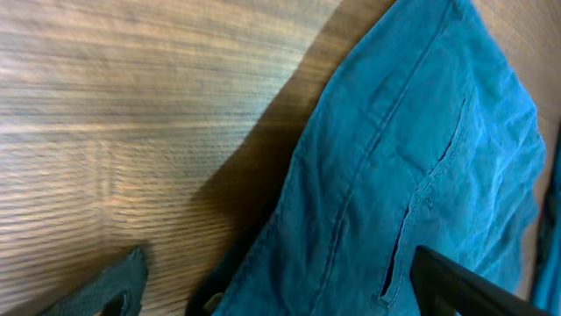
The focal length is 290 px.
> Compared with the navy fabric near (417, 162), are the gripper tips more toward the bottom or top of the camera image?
Bottom
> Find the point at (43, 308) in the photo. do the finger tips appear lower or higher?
Higher
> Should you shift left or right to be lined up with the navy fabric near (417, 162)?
Right
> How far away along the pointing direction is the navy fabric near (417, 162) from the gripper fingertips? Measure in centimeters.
10.1 centimetres
